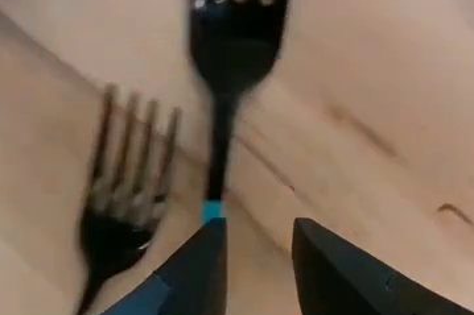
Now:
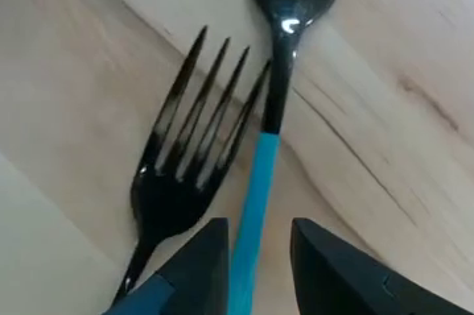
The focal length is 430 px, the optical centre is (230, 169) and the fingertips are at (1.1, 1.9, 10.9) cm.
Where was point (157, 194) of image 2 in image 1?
[104, 229]
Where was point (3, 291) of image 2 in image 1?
out of view
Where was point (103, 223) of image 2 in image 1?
[54, 260]
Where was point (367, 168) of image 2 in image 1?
[304, 199]
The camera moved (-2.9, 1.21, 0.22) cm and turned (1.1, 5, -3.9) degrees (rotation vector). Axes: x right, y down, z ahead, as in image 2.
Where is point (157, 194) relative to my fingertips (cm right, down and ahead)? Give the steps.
In image 1: (104, 229)
Lens distortion: small
Without the rotation = (104, 229) rotated by (-1.1, -5, 3.9) degrees = (57, 229)
Parallax in x = 57 - 157 = -100 px
Pixels from centre = 57 - 230 = -173 px
Depth = (focal length * move right - pixels from centre * move ahead) / parallax = (430 * (-2.9) - (-173) * 0.22) / (-100) = (-1247 - (-38.06)) / (-100) = -1208.94 / (-100) = 12.1 cm
Right of the camera = (x - centre x) * depth / focal length = (157 - 230) * 12.1 / 430 = -2.1 cm
Down from the camera = (y - centre y) * depth / focal length = (194 - 169) * 12.1 / 430 = 0.7 cm
Offset = (right, down, depth) - fingertips = (-2.1, 0.7, 12.1) - (1.1, 1.9, 10.9) = (-3.2, -1.2, 1.2) cm
If I closed now, would that point be between the fingertips? no
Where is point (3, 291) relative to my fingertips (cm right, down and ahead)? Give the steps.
In image 1: out of view, so can't triangulate
Estimated depth ~ 12.2 cm
Right of the camera = (x - centre x) * depth / focal length = (3 - 230) * 12.2 / 430 = -6.4 cm
Down from the camera = (y - centre y) * depth / focal length = (291 - 169) * 12.2 / 430 = 3.5 cm
Offset = (right, down, depth) - fingertips = (-6.4, 3.5, 12.2) - (1.1, 1.9, 10.9) = (-7.5, 1.6, 1.3) cm
If I closed now, would that point be between the fingertips? no
